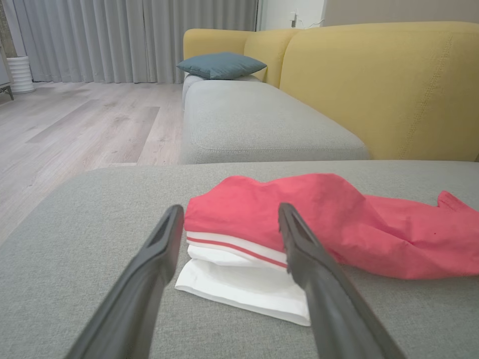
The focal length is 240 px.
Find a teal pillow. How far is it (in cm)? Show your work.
Position in the image: (223, 65)
Edges: (176, 65), (266, 65)
Span in pixels = 266 − 176 = 90 px
True span ≈ 65.3 cm
Depth = focal length × true span ÷ span in pixels = 240 × 65.3 ÷ 90 = 174.1 cm
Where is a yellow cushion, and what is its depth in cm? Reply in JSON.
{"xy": [410, 81], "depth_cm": 63.7}
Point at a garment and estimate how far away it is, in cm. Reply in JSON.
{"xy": [407, 240], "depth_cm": 25.3}
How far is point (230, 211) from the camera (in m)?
0.255
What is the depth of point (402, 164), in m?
0.521
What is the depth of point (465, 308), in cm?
23.1
